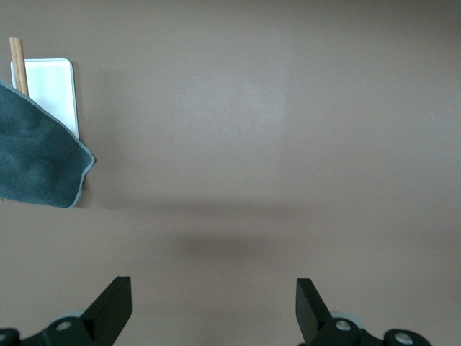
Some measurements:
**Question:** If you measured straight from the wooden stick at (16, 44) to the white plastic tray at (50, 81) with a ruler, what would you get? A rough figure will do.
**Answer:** Approximately 10 cm

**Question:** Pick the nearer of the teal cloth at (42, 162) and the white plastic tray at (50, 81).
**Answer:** The teal cloth

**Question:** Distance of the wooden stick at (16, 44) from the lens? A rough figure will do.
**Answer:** Approximately 40 cm

